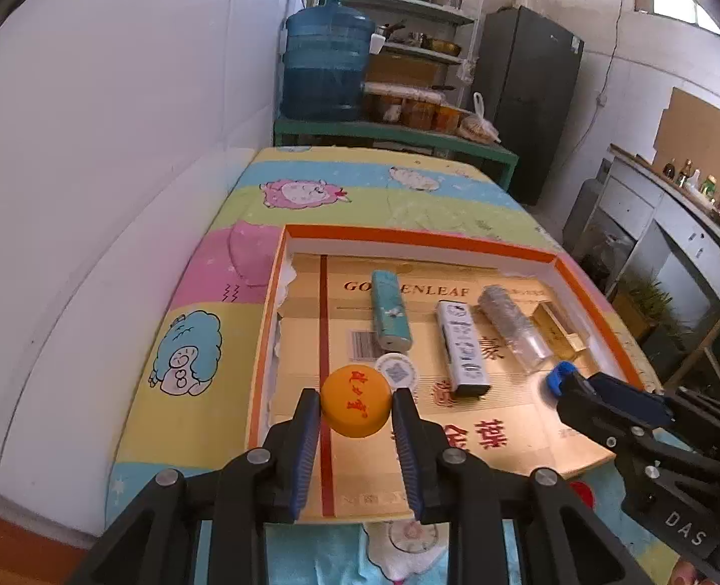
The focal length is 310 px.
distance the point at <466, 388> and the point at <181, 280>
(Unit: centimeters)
Approximately 25.8 cm.

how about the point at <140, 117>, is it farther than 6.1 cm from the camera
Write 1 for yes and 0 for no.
1

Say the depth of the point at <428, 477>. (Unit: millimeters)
70 mm.

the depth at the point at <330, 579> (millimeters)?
Depth: 96 mm.

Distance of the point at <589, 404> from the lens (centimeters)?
11.0 cm from the camera.

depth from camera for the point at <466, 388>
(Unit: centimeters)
Estimated at 17.8 cm.

